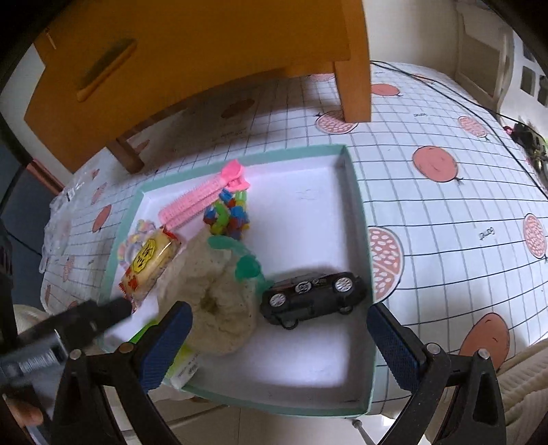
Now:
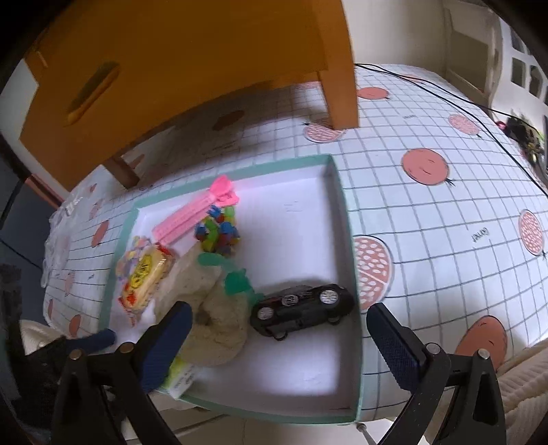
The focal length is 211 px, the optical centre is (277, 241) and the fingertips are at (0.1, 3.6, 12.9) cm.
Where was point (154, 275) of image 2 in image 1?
[158, 259]
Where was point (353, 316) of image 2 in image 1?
[364, 307]
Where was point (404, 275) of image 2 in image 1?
[414, 268]
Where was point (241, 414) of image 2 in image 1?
[247, 405]
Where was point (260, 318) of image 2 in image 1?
[272, 305]
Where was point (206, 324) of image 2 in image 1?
[211, 311]
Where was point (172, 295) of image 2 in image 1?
[178, 280]
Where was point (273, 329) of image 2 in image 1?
[282, 317]
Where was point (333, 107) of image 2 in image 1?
[346, 100]
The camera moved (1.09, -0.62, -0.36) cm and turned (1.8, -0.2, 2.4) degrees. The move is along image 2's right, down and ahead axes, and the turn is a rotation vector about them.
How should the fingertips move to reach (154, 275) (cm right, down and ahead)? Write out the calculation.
Match in image 1: (158, 259)
Lens distortion: too large to triangulate
Depth: about 19.5 cm
Right of the camera: about -13.1 cm
Down from the camera: about 3.5 cm
Offset = (right, down, depth) - fingertips = (-13.1, 3.5, 19.5) - (0.1, 3.6, 12.9) = (-13.2, -0.1, 6.6) cm
Between the fingers? no
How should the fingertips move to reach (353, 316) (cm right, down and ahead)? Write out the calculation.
Match in image 1: (364, 307)
Lens distortion: too large to triangulate
Depth: about 14.1 cm
Right of the camera: about 5.6 cm
Down from the camera: about 5.5 cm
Offset = (right, down, depth) - fingertips = (5.6, 5.5, 14.1) - (0.1, 3.6, 12.9) = (5.5, 1.9, 1.2) cm
Between the fingers? no
